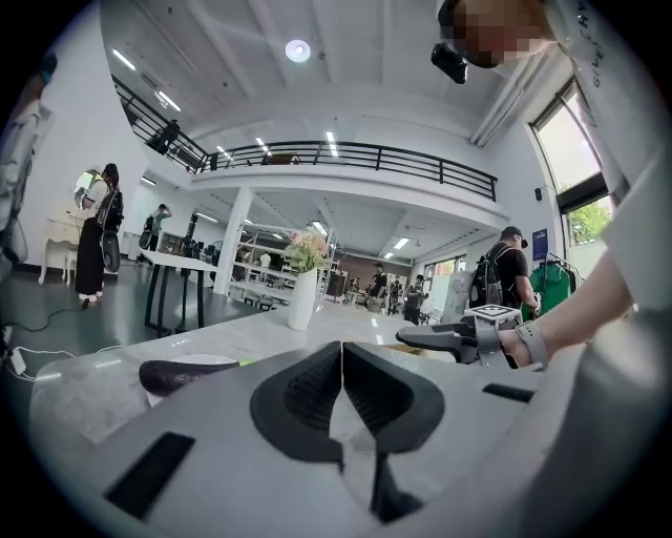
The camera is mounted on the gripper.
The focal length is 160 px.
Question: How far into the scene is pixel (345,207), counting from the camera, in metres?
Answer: 3.636 m.

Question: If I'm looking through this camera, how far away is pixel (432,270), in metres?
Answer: 4.878 m.

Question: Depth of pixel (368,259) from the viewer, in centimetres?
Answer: 542.0 cm.

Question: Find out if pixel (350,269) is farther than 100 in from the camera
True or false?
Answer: True.

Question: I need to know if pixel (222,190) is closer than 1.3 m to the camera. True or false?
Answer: False.

